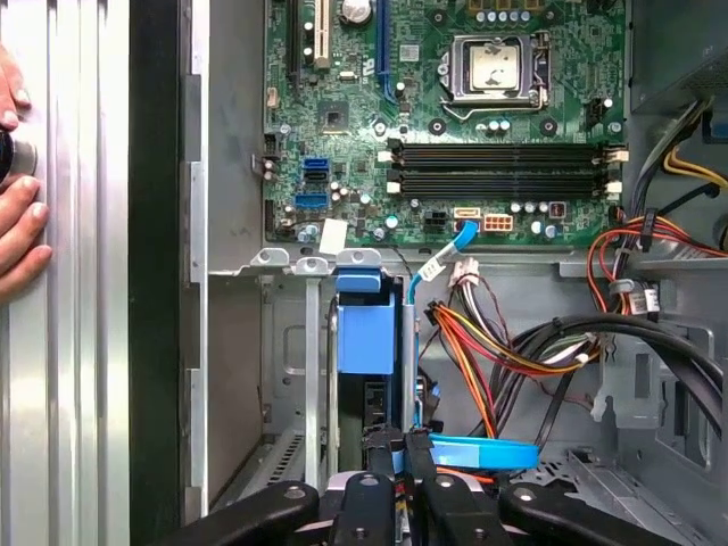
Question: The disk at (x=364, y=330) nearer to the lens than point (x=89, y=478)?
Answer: Yes

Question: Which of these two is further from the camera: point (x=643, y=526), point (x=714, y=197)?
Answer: Point (x=714, y=197)

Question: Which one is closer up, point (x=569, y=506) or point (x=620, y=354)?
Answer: Point (x=569, y=506)

